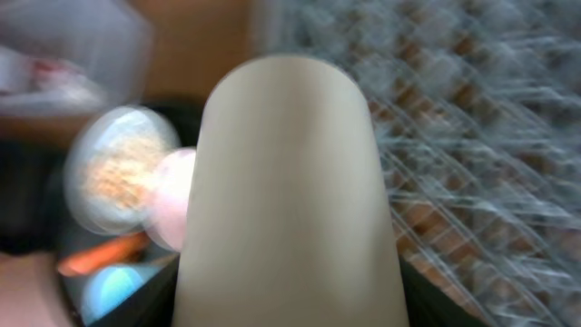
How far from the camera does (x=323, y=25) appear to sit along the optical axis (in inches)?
14.48

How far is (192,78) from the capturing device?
1.467ft

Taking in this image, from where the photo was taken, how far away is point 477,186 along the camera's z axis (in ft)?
0.910

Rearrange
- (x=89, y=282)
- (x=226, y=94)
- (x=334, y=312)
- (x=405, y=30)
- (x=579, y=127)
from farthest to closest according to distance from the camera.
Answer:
(x=89, y=282) > (x=405, y=30) > (x=579, y=127) > (x=226, y=94) > (x=334, y=312)

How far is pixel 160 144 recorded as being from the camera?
0.431 meters

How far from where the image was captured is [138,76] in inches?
19.27

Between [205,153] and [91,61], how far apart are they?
1.630 feet

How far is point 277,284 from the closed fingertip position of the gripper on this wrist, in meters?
0.032

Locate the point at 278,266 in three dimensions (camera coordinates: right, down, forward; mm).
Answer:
(-2, 23, 66)

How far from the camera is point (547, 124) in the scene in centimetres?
26.7

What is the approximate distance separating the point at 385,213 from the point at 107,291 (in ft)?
1.090

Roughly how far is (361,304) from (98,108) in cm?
57.6

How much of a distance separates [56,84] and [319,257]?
0.695 metres

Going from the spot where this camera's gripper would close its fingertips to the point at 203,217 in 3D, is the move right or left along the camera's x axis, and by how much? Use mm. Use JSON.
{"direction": "left", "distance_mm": 23}

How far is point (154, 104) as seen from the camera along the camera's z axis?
444 mm

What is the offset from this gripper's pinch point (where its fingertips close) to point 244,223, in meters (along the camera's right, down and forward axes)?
(-0.010, -0.020, -0.023)

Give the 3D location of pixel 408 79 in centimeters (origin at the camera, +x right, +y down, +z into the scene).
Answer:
(13.2, -9.2, 32.1)

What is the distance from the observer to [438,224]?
28.9cm

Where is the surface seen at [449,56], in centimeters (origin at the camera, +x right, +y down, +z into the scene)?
(17.1, -11.2, 30.8)

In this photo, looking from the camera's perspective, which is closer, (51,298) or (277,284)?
(277,284)

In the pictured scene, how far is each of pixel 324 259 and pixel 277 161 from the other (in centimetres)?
2.7

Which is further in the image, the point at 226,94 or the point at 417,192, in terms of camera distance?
the point at 417,192

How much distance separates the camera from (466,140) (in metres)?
0.288

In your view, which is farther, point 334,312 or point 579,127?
point 579,127

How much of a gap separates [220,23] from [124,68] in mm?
189

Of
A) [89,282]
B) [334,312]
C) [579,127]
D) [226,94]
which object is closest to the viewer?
[334,312]

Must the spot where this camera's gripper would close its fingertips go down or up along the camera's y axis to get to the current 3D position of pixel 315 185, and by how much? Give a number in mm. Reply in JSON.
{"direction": "up", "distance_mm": 29}
